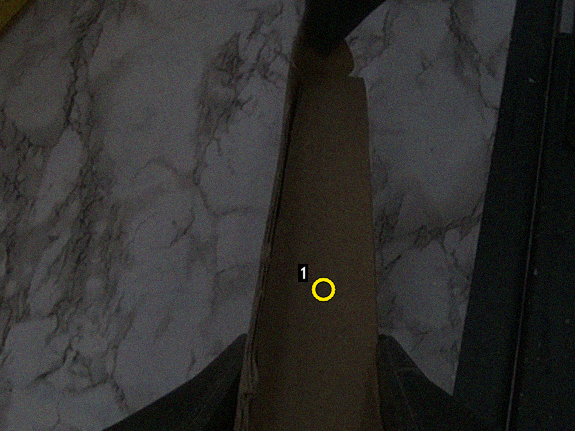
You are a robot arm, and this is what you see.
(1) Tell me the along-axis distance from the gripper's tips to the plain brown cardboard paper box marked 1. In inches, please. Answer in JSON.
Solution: {"value_in": 0.4}
